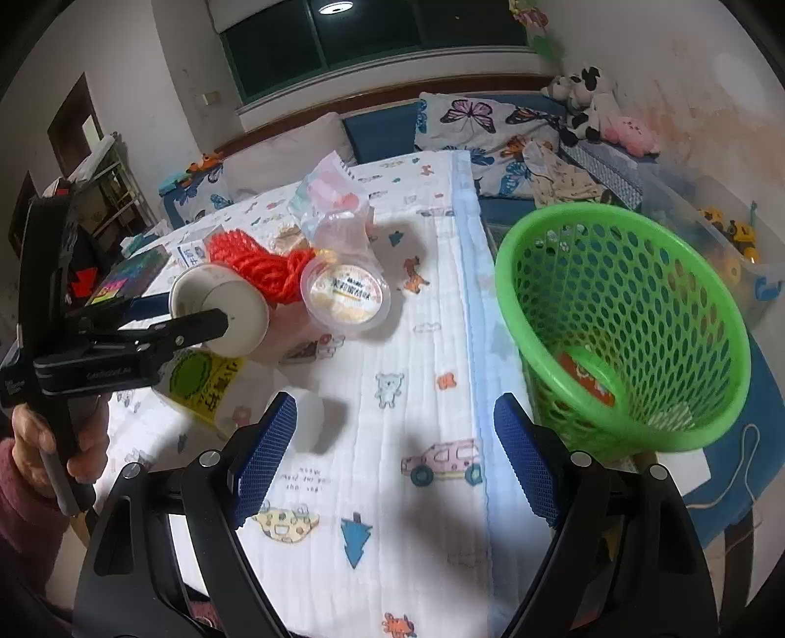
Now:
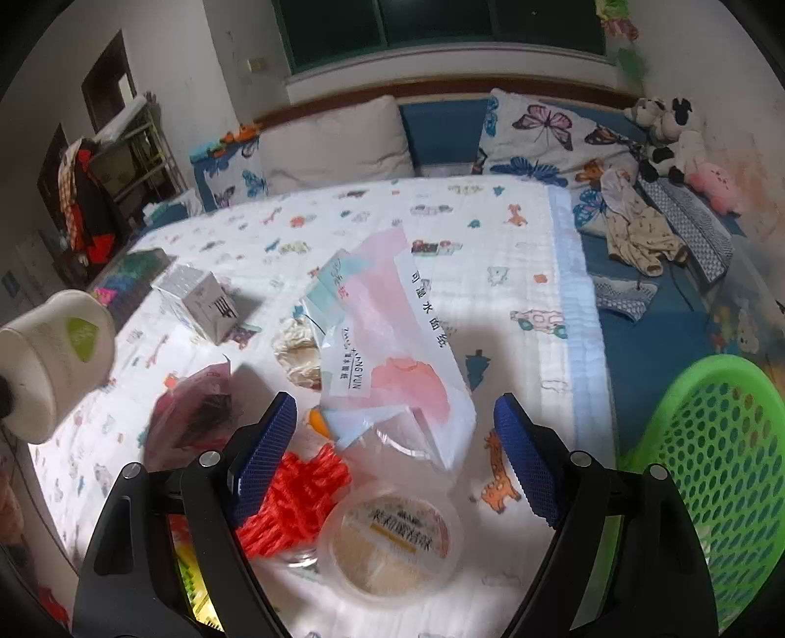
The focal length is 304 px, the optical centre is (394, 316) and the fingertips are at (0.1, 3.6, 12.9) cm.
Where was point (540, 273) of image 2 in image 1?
[439, 193]
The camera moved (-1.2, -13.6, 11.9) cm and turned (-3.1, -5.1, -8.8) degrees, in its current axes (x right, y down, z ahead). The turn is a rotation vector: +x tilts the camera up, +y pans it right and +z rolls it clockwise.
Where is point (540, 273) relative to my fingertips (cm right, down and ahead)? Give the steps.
Same point in image 1: (439, 193)
Lens distortion: too large to triangulate
Depth by eye ≈ 25.3 cm
Right of the camera ≈ 13.3 cm
Down from the camera ≈ -3.9 cm
Offset = (right, down, depth) − fingertips = (13.3, -3.9, 25.3) − (0.1, 3.6, 12.9) = (13.2, -7.5, 12.4) cm
Would the fingertips close on that exact spot? no
